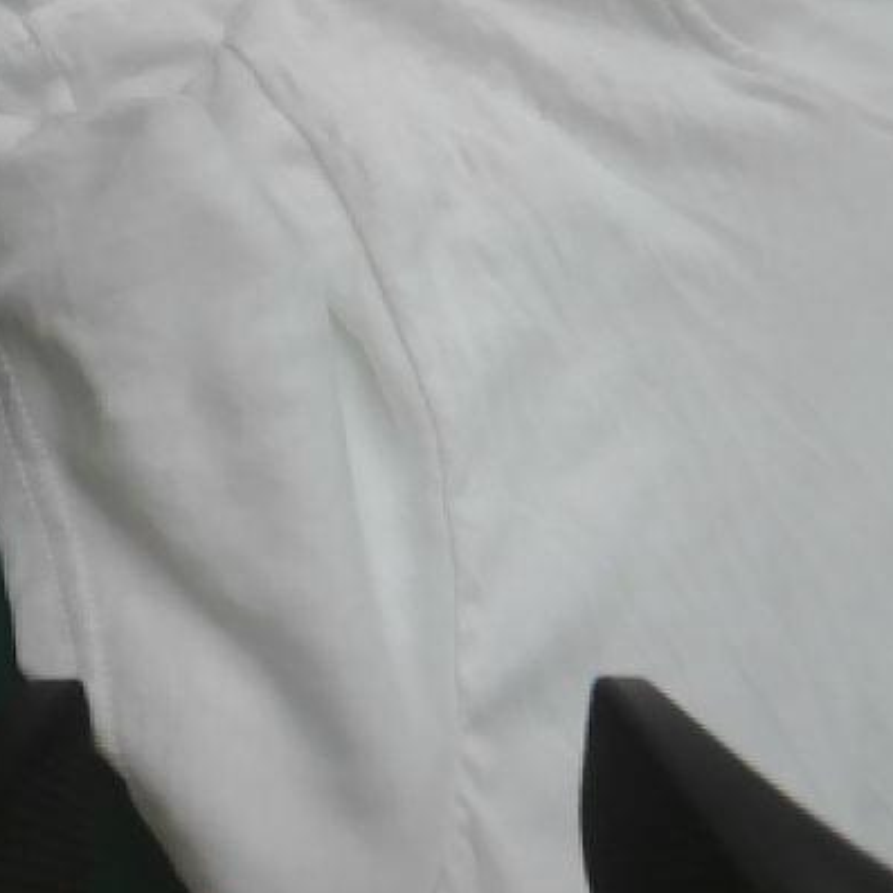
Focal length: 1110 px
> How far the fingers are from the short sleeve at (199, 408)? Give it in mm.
106
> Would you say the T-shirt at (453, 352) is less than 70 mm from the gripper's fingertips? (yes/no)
No.
